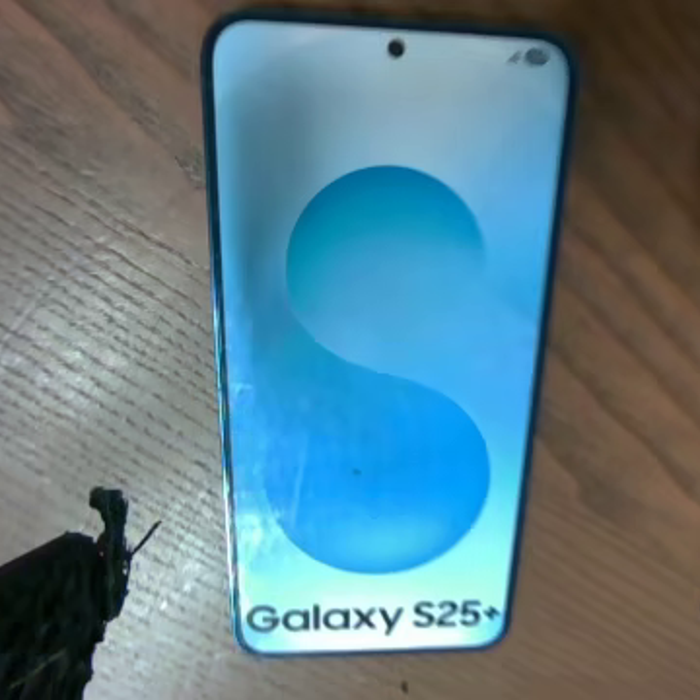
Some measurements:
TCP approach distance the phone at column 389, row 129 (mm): 66
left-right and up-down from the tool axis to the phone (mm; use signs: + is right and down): (-4, -56)
